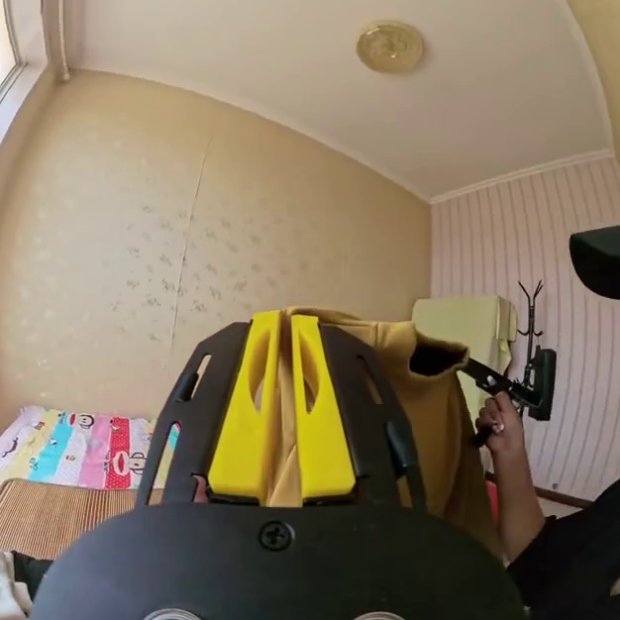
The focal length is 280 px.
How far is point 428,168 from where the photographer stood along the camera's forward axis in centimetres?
262.5

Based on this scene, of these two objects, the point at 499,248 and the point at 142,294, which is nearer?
the point at 142,294

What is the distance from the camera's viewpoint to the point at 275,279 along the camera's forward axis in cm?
216.8

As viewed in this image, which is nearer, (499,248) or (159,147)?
(159,147)

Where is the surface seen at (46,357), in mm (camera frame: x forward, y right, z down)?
(1294, -1732, 296)

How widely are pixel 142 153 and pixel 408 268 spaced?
107.91 inches

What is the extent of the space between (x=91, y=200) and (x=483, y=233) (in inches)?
142.88

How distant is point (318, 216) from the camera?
7.753ft

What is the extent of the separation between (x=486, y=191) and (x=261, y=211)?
8.324ft

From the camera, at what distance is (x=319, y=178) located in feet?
7.776

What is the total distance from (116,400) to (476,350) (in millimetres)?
2924

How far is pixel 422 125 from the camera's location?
6.597 feet

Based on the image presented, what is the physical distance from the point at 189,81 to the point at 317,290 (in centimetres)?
207.7

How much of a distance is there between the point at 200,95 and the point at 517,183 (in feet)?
10.593

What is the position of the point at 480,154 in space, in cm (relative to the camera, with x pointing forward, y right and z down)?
(222.0, 170.2, -153.4)

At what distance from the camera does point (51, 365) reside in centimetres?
131.4

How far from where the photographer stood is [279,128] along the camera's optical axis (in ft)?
7.135

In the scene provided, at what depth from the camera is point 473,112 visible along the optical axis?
171.0cm

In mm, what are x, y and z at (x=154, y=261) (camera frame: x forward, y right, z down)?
(1699, -1060, -337)

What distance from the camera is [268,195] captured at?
2.128m

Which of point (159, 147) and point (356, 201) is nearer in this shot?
point (159, 147)
